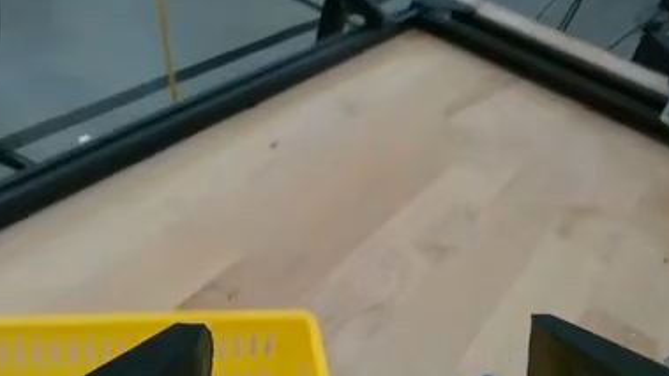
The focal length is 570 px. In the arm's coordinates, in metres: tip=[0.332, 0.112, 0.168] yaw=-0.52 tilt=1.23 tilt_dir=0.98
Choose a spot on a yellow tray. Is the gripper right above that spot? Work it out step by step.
Yellow tray: at (274, 371)
Spot straight below the gripper: below the image
Gap right in the image: about -0.003 m
Gap up in the image: about 0.093 m
Image right, in the arm's axes = (cos(yaw), sin(yaw)) = (cos(-0.52), sin(-0.52)) = (0.868, -0.497)
Image up, in the arm's axes = (-sin(yaw), cos(yaw)) = (0.497, 0.868)
Move = gap right * image right + gap up * image up = -0.003 * (0.868, -0.497) + 0.093 * (0.497, 0.868) = (0.044, 0.082) m
Target = tip + move = (0.332, 0.112) + (0.044, 0.082) = (0.376, 0.194) m
Distance to move = sqrt(0.044^2 + 0.082^2) = 0.093 m
Lined up (within 0.02 m)? 0.093 >= 0.02, so no
